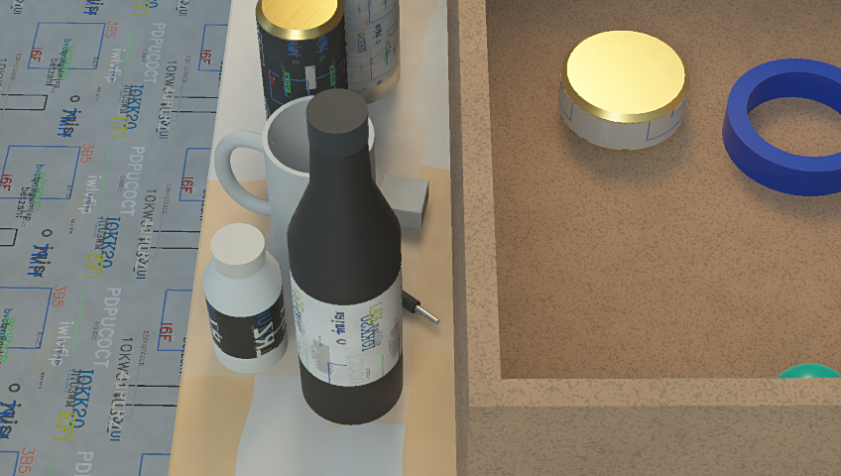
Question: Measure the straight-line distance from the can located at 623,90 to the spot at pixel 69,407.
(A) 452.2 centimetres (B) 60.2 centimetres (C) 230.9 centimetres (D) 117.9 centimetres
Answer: (D) 117.9 centimetres

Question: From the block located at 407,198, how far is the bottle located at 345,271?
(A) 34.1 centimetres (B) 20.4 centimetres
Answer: (B) 20.4 centimetres

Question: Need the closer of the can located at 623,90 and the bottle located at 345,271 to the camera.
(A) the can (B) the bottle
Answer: (B) the bottle

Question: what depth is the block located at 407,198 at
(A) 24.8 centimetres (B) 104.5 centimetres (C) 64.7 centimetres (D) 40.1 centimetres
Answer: (B) 104.5 centimetres

